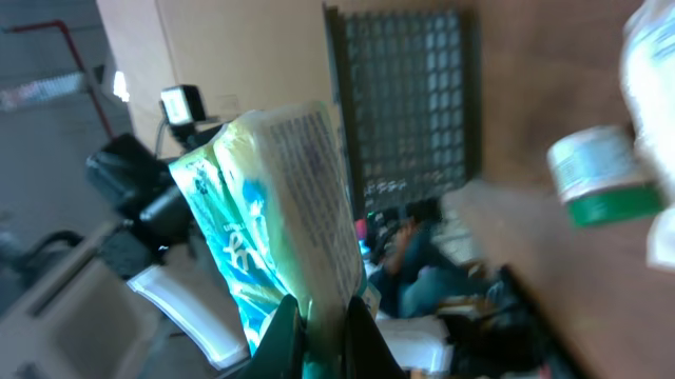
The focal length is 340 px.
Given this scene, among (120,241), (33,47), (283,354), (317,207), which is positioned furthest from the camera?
(33,47)

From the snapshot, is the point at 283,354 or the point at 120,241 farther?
the point at 120,241

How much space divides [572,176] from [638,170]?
0.05 meters

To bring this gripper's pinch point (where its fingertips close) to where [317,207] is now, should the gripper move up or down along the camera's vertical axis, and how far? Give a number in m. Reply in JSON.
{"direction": "up", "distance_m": 0.030}

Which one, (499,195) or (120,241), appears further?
(499,195)

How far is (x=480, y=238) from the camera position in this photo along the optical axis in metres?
0.72

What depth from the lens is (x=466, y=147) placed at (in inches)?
27.22

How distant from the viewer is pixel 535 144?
1.549 feet

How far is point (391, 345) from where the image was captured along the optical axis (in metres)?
0.55

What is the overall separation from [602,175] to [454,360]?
356 mm

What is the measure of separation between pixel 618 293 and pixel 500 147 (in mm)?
283

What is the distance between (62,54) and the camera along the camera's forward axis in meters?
3.04

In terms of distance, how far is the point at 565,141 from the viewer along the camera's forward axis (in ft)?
1.06

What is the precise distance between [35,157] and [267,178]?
13.144 feet

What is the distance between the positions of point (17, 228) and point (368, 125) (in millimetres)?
3751

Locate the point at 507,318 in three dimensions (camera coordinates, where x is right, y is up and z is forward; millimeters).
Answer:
(297, -225, 583)

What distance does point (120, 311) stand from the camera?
2.60 metres

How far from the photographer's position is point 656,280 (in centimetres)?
31.1

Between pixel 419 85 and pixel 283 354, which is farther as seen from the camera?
pixel 419 85

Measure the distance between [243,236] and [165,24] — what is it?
808 mm

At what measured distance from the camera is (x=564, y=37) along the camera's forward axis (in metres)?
0.39

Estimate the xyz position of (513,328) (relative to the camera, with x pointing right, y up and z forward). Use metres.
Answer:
(0.293, -0.232, 0.556)

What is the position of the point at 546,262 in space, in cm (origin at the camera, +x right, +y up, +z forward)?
(30.3, -10.7, 48.5)

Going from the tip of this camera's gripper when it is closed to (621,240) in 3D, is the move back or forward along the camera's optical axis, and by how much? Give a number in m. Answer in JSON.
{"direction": "forward", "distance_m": 0.249}

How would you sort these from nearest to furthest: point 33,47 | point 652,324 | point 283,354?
1. point 283,354
2. point 652,324
3. point 33,47

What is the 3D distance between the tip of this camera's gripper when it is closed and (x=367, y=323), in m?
0.02

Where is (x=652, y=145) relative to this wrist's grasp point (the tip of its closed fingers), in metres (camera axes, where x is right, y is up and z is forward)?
(0.278, 0.072, 0.202)
